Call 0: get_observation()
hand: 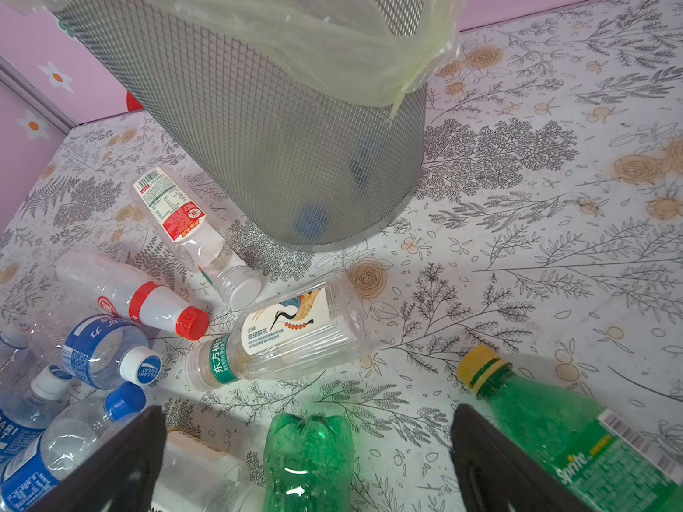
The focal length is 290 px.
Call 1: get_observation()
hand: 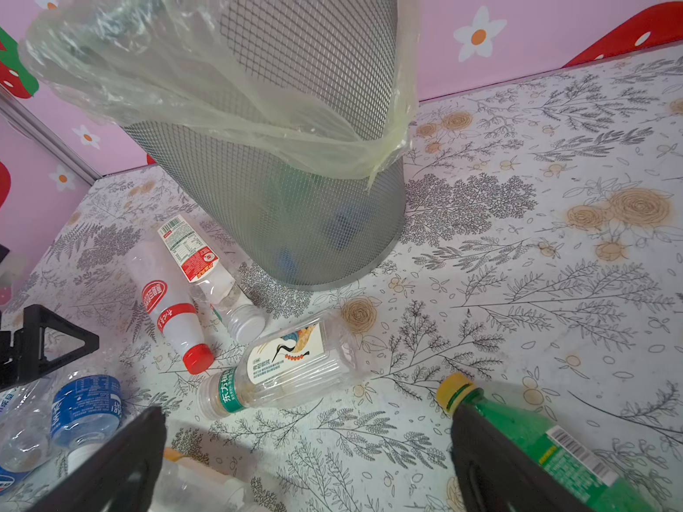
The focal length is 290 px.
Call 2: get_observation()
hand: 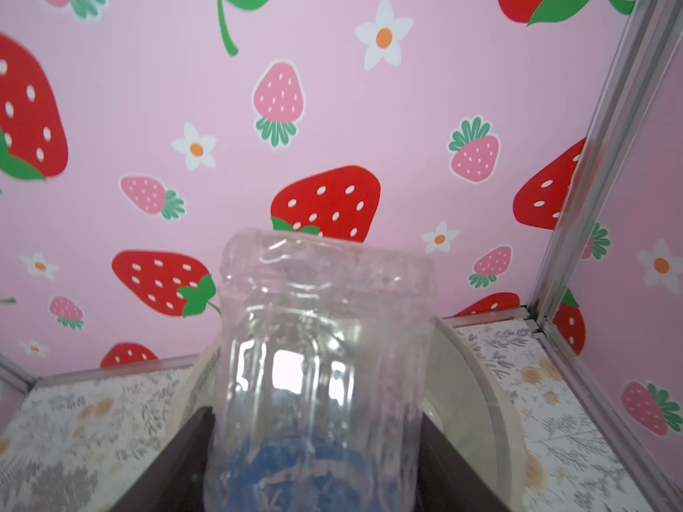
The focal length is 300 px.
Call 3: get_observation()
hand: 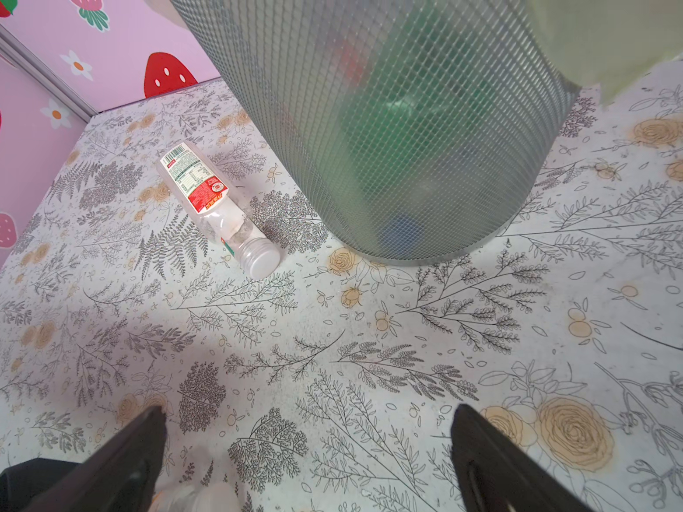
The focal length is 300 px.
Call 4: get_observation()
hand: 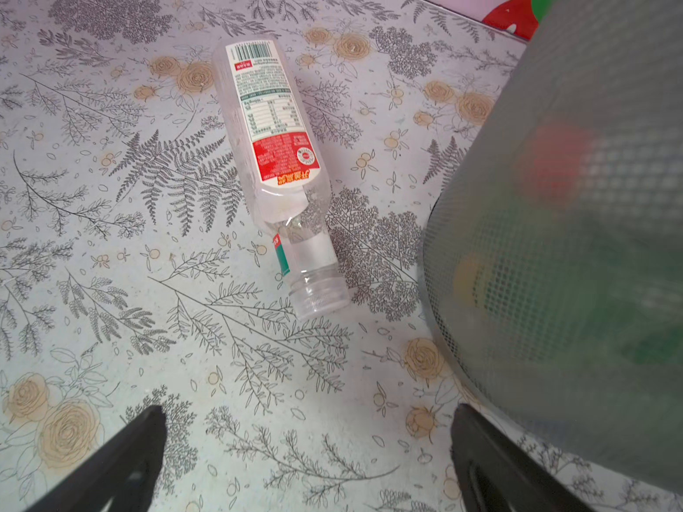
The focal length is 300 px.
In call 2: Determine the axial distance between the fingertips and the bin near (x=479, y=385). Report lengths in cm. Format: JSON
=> {"estimate_cm": 10.2}
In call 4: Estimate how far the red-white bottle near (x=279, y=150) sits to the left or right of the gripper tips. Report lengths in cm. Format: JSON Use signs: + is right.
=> {"right_cm": -1.7}
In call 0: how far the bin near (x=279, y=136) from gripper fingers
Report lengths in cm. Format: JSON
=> {"estimate_cm": 14.8}
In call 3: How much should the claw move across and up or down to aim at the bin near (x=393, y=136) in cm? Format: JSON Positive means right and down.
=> {"right_cm": 4.5, "down_cm": -7.1}
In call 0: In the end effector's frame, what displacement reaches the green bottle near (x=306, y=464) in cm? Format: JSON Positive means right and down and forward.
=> {"right_cm": 0.0, "down_cm": 10.7, "forward_cm": 5.0}
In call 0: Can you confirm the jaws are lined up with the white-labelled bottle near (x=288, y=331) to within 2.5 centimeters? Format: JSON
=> {"estimate": false}
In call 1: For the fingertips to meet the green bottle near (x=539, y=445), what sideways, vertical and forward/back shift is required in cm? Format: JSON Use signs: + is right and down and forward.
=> {"right_cm": 14.0, "down_cm": 8.7, "forward_cm": 4.6}
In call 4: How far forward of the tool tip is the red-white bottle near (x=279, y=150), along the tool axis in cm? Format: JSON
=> {"estimate_cm": 14.7}
